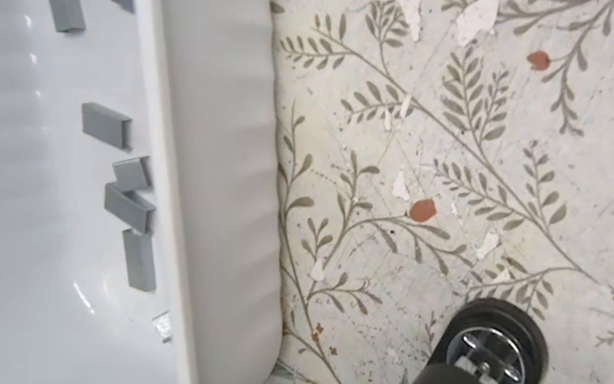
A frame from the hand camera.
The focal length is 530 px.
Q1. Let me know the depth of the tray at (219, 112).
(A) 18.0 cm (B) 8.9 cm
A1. A

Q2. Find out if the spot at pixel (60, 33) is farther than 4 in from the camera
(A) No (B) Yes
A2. B

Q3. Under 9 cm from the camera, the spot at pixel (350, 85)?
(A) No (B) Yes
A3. A

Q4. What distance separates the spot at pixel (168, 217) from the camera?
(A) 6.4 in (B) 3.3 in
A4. A

